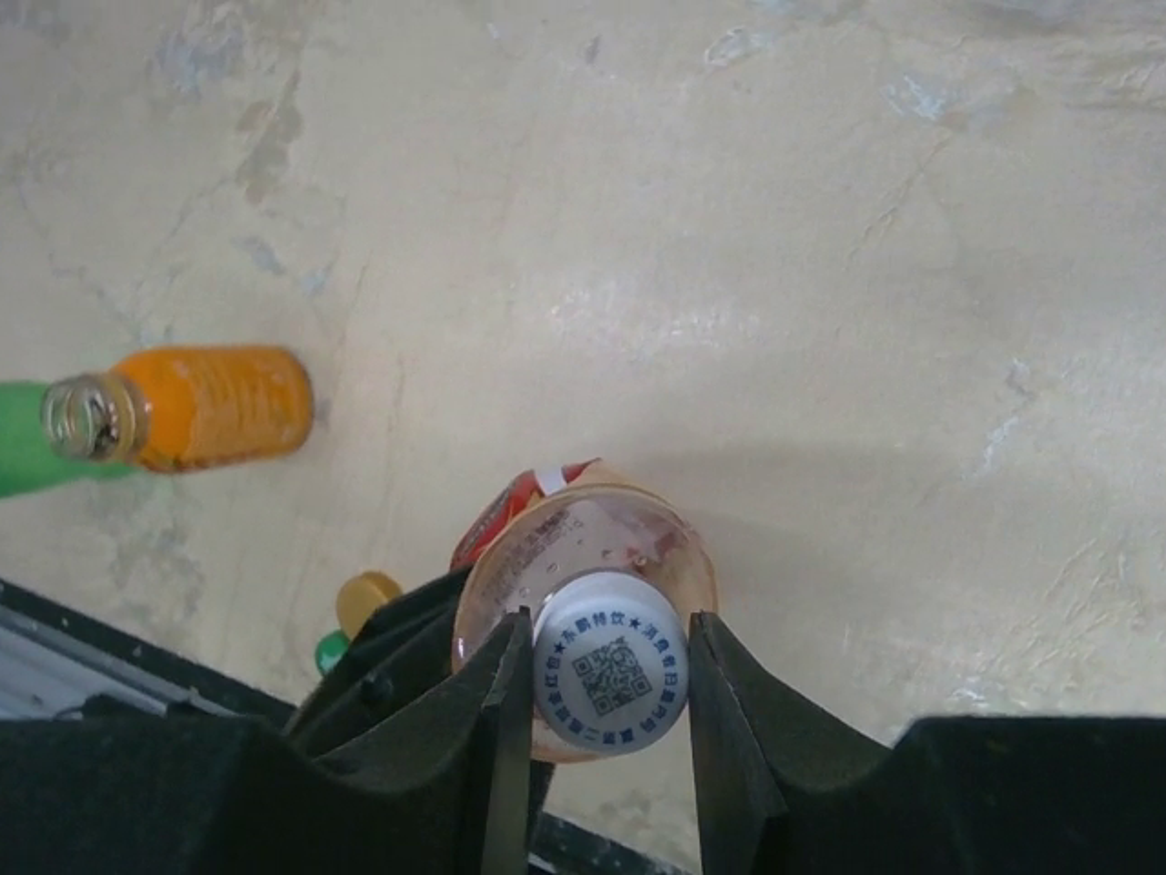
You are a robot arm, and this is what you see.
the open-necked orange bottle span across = 2.3 inches
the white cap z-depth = 5.2 inches
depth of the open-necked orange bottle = 14.3 inches
